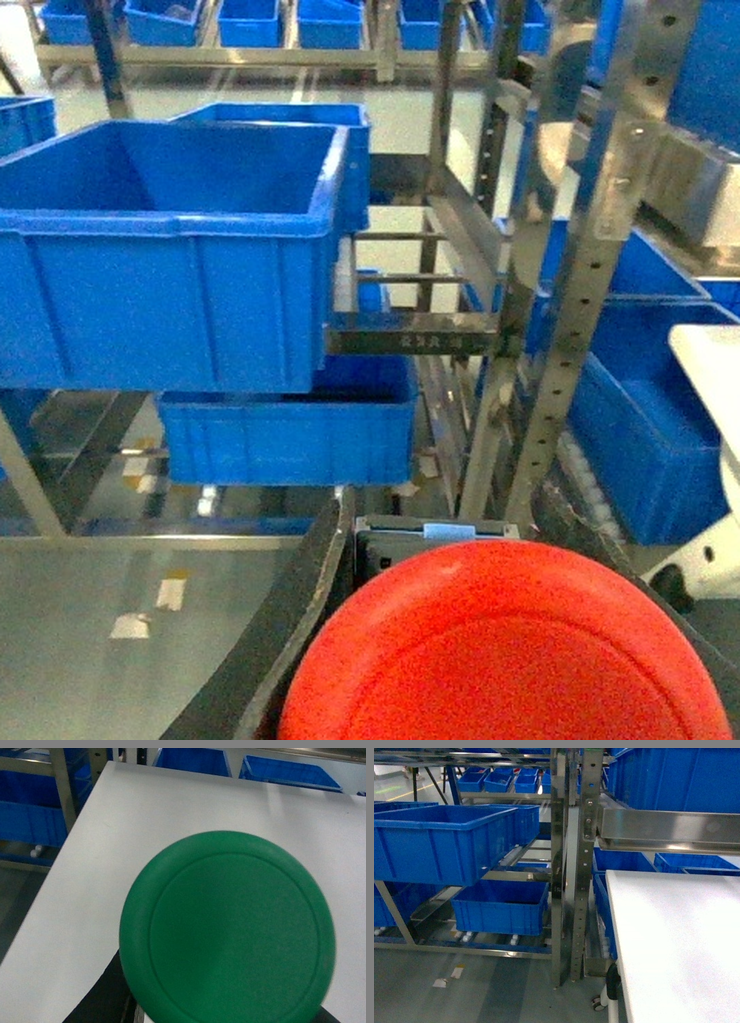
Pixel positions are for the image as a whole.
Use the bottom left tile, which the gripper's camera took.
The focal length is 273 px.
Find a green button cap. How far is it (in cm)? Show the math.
Location: (229, 927)
Edges: (119, 926), (333, 926)
Apparent size = 333 - 119 = 214 px
Physical size: about 5.2 cm
Distance from the camera = focal length * physical size / apparent size = 273 * 5.2 / 214 = 6.6 cm
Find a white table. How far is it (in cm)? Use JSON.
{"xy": [164, 805], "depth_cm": 48.7}
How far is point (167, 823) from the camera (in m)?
0.457
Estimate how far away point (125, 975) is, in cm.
6.6
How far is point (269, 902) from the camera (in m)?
0.065
